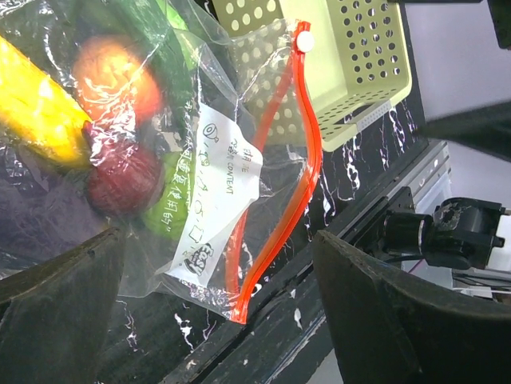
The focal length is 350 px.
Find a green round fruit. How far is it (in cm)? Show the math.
Position in the image: (164, 218)
Endpoints: (158, 233), (185, 157)
Apparent size = √((185 - 158)² + (233 - 157)²) = 81 px
Actual size ≈ 5.1 cm
Depth = focal length × actual size / apparent size = 350 × 5.1 / 81 = 22.0 cm
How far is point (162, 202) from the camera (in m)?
0.215
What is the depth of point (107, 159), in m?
0.203
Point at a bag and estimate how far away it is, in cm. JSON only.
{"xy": [89, 116], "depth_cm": 20.5}
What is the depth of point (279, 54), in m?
0.278
